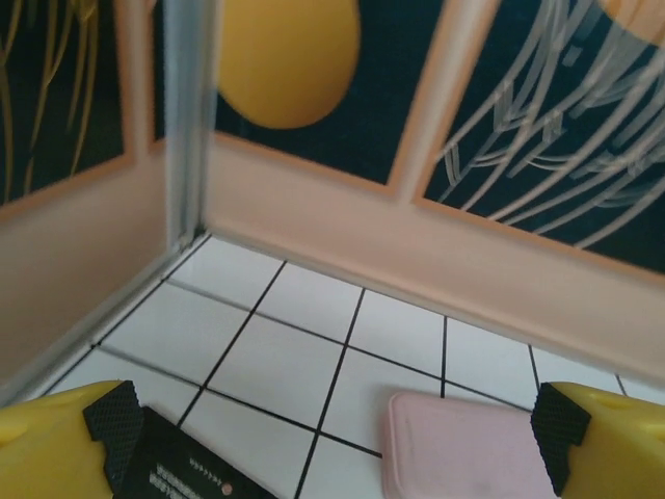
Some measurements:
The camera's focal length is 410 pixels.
Q1. Which half of the picture (left or right) would you mask so that the part of the pink case at [468, 447] stays visible? Return JSON.
A1. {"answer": "left"}

Q2. Which side of the dark notebook at [177, 468] would you tap to send it away from the middle of the picture, left or right? Return JSON.
A2. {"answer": "right"}

Q3. Of the two upright gridlines in a rule-of-thirds overlay, which one, left or right, is closer to the dark notebook at [177, 468]? Return JSON.
A3. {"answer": "left"}

